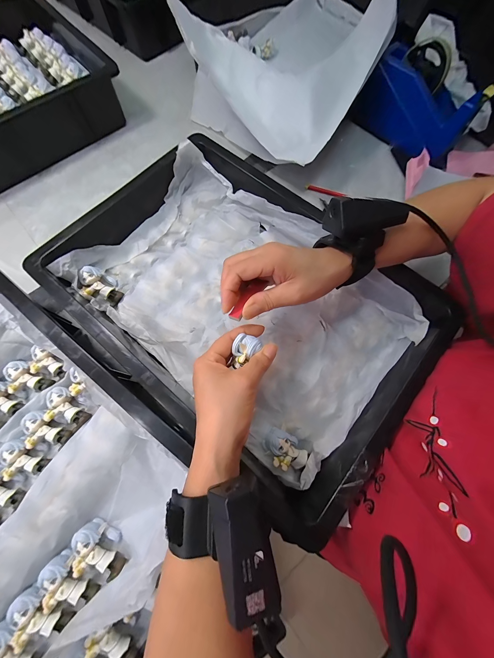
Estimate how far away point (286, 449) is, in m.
0.257
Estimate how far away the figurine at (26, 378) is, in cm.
30.5
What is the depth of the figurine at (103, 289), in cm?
33.0
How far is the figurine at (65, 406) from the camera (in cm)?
29.3
